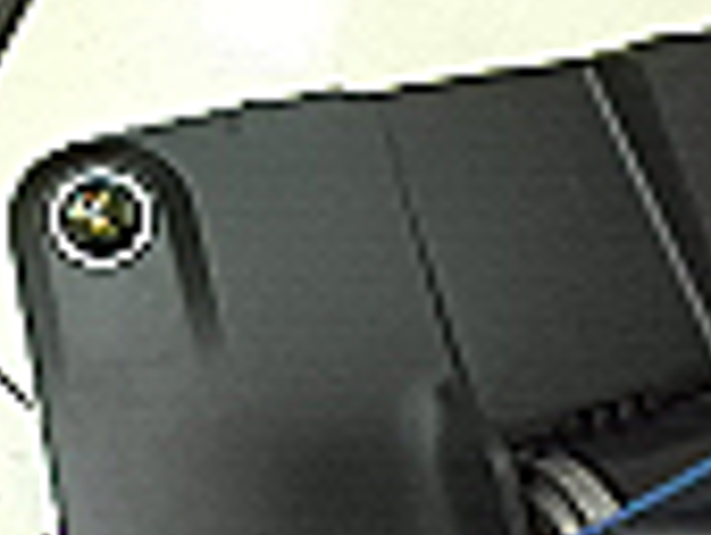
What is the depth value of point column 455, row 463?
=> The camera is 0.415 meters from point column 455, row 463.
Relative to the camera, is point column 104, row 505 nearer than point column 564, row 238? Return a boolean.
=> True
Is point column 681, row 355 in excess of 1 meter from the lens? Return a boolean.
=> False
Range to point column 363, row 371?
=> Roughly 0.434 meters from the viewpoint.
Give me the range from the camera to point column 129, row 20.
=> Close to 0.732 meters.
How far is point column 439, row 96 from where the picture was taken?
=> The depth is 0.516 meters.
